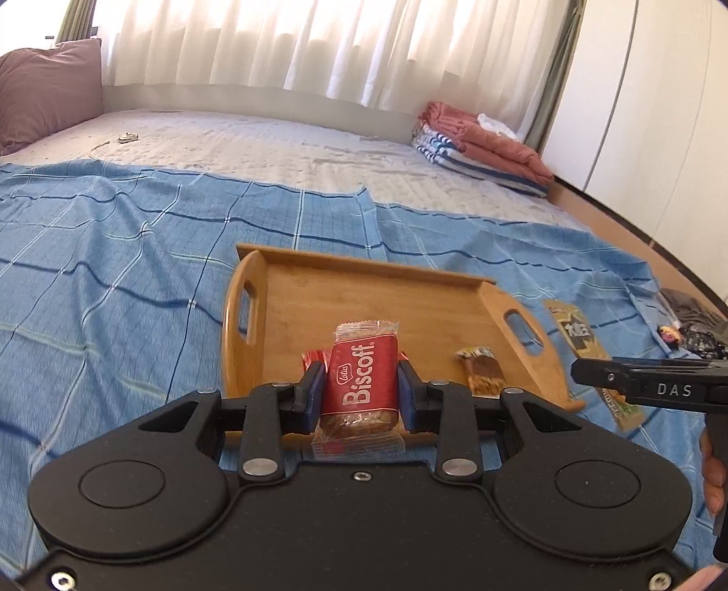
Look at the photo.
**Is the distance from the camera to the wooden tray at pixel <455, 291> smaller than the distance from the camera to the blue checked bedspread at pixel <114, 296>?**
No

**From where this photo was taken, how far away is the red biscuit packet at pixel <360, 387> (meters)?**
0.134 meters.

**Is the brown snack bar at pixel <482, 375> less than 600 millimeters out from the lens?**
Yes

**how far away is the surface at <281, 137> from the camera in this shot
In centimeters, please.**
It's about 105.5 centimeters away.

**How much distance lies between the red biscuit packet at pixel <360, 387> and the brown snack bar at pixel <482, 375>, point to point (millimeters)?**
Around 225 millimeters.

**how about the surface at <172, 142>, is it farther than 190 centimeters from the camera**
No

